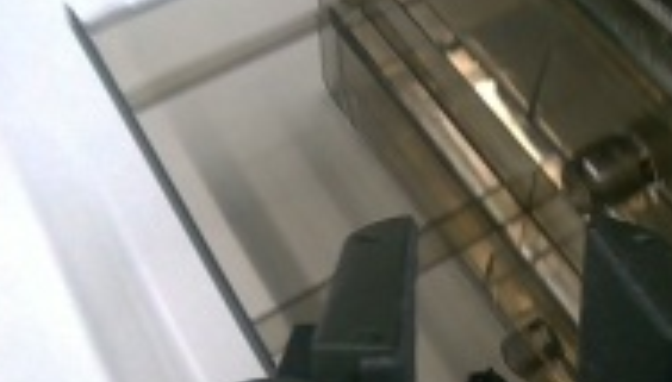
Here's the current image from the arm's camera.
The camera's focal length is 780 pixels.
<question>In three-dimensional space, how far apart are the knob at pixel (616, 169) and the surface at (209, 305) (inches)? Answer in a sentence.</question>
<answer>The 3D distance between the knob at pixel (616, 169) and the surface at (209, 305) comes to 4.7 inches.</answer>
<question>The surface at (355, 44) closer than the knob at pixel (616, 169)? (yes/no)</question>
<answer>No.</answer>
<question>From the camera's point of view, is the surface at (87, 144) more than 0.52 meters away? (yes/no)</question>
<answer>No.</answer>
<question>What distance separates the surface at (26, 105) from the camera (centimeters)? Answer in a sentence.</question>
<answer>The surface at (26, 105) is at a depth of 24.0 centimeters.</answer>
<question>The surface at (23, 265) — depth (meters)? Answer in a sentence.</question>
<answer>The surface at (23, 265) appears at a camera distance of 0.209 meters.</answer>
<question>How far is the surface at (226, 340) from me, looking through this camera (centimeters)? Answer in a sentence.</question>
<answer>From the lens, the surface at (226, 340) is about 19.5 centimeters away.</answer>
